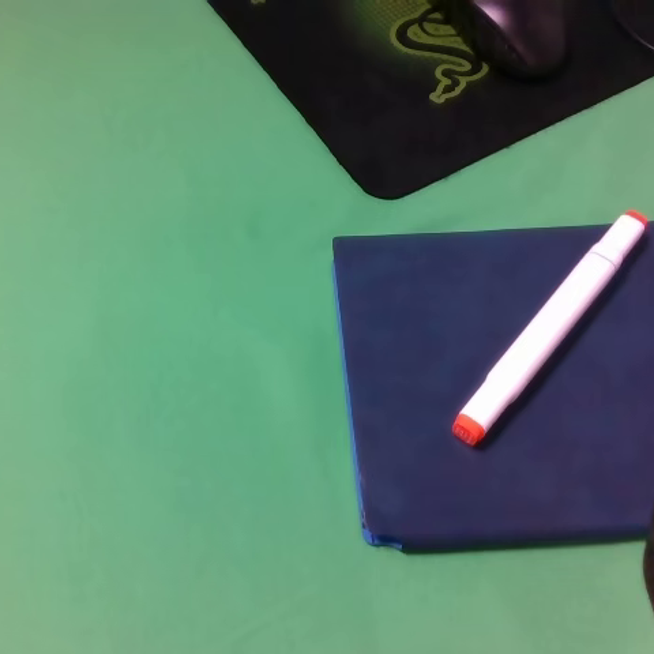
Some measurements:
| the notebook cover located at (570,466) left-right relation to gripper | Right |
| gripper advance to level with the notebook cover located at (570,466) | 20.7 cm |
